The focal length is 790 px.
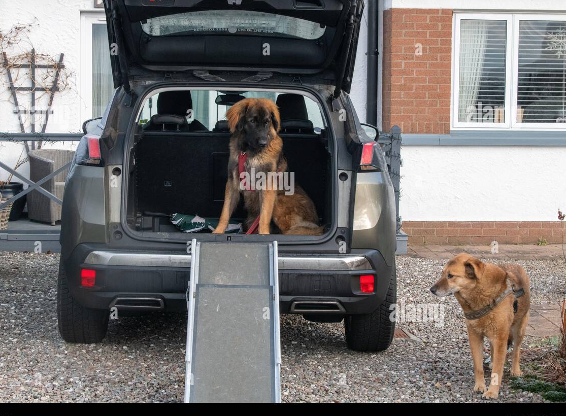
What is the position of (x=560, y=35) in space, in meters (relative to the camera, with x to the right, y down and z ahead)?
(3.68, -2.30, 10.55)

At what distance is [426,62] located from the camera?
10072 mm

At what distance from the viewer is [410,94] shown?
10070mm

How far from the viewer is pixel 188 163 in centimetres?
618

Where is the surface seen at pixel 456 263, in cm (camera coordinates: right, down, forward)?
(103, 33, 470)

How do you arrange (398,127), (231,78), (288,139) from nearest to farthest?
(231,78) < (288,139) < (398,127)

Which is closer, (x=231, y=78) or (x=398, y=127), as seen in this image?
(x=231, y=78)

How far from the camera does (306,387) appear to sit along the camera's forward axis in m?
4.69

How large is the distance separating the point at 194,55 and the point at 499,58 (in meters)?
6.30

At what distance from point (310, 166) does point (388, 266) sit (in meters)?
1.62

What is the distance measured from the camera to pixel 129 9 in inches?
189

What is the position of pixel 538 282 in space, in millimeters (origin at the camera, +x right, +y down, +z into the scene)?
(2629, 766, 8183)

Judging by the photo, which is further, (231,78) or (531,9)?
(531,9)

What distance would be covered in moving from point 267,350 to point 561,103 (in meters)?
7.81

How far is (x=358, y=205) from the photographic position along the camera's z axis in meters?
4.84

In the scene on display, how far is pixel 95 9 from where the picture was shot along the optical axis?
34.2ft

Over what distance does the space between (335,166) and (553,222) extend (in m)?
6.37

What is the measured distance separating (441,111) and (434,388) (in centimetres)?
600

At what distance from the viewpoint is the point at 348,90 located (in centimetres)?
548

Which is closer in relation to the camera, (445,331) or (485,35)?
(445,331)

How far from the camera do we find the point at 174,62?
17.4 feet

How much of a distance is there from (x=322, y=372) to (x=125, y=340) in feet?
4.84

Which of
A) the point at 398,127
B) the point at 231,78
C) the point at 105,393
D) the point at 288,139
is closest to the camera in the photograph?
the point at 105,393
